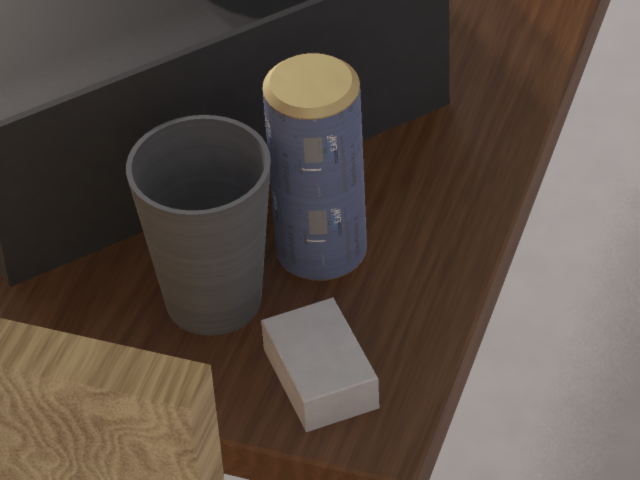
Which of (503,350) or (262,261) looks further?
(503,350)

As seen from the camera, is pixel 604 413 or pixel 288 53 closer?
pixel 288 53

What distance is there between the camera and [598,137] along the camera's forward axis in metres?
2.604

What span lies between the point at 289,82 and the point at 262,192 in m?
0.063

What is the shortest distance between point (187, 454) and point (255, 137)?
0.483 meters

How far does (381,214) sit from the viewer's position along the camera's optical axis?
1344 millimetres

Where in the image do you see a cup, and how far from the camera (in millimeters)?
(210, 242), 1216 millimeters

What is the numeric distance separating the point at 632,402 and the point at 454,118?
980mm

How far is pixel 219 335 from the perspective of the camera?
1281mm

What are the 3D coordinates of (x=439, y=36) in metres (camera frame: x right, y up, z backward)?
(0.072, 0.123, -1.367)

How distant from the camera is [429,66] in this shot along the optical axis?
4.525ft

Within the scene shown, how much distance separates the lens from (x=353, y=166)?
1.253 m

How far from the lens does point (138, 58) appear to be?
1450 mm

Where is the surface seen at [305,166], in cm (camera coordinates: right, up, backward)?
(-0.8, 4.0, -123.9)

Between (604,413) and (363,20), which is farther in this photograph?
(604,413)

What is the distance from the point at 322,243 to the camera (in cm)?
128.1

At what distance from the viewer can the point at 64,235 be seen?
1.312m

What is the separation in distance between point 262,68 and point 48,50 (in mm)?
209
